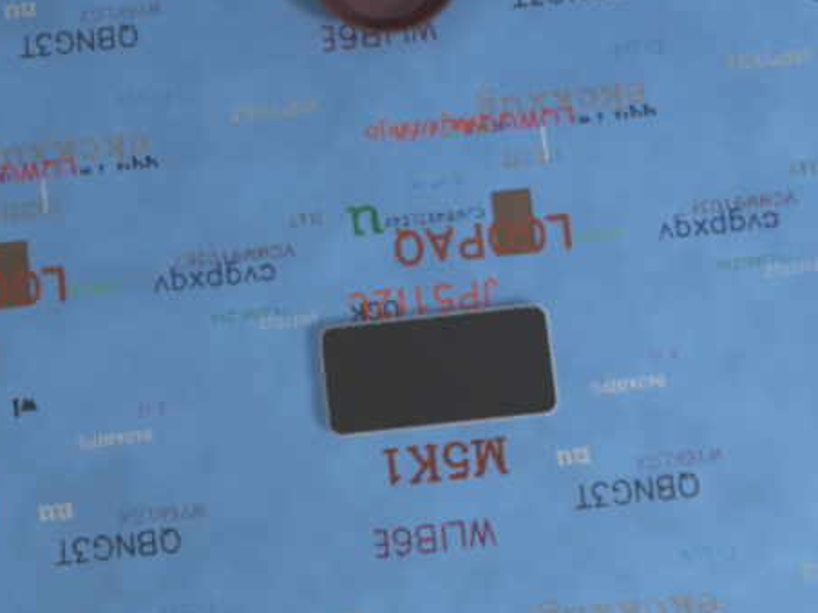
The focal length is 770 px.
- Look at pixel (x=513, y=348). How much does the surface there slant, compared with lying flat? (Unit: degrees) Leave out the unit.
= 0
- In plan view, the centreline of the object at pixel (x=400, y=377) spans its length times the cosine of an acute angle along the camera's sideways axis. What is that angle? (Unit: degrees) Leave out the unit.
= 6
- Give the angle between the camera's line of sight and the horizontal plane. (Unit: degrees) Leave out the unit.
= 85
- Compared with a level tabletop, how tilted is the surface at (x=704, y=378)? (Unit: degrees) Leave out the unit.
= 0
